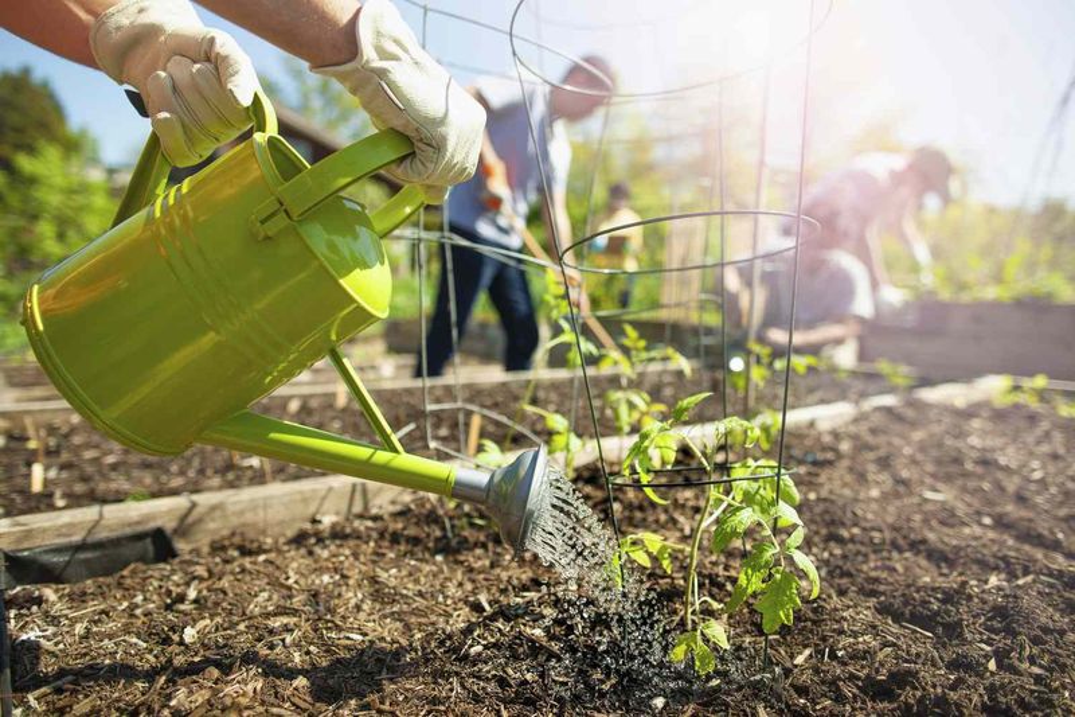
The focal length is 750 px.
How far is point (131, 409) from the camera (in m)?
0.53
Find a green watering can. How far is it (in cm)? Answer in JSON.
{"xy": [245, 312], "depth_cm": 51.8}
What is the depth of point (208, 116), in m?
0.56
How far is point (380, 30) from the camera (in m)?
0.55
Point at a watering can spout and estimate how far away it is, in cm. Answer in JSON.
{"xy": [399, 467], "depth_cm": 56.3}
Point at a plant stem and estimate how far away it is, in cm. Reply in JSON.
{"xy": [695, 550], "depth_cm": 67.0}
